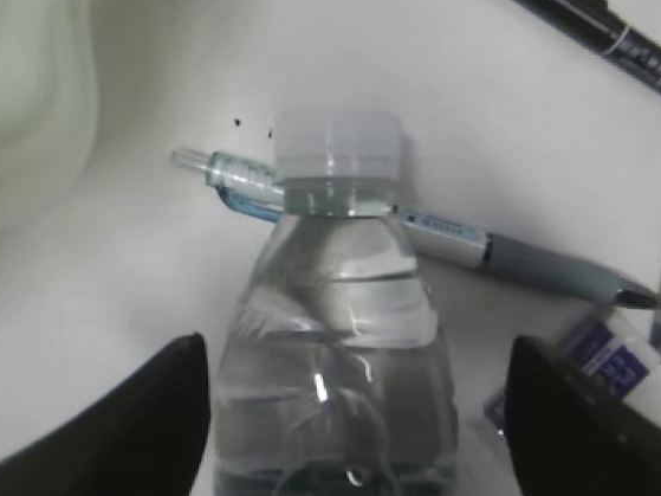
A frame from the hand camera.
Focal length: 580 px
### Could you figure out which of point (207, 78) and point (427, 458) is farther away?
Point (207, 78)

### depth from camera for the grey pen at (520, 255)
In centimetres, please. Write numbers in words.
Sixteen centimetres

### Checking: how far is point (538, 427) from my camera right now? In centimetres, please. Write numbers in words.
Ten centimetres

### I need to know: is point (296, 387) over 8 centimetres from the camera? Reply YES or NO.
YES

